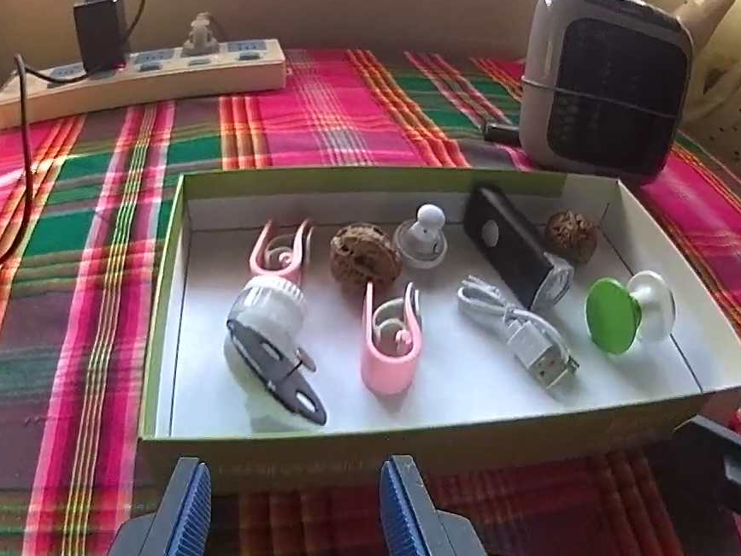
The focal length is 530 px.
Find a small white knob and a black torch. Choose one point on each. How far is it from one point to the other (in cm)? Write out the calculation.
Small white knob: at (422, 239), depth: about 22.8 cm
Black torch: at (516, 257), depth: about 22.3 cm
Difference across the image: about 4.4 cm
Depth difference = 22.8 - 22.3 = 0.5 cm
Distance = sqrt(difference across the image^2 + depth difference^2) = sqrt(4.4^2 + 0.5^2) = 4.4 cm
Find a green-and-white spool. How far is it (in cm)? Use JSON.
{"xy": [627, 312], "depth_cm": 18.7}
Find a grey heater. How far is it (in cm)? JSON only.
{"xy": [606, 77], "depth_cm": 25.6}
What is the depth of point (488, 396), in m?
0.19
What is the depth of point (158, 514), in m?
0.10
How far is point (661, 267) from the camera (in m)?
0.22
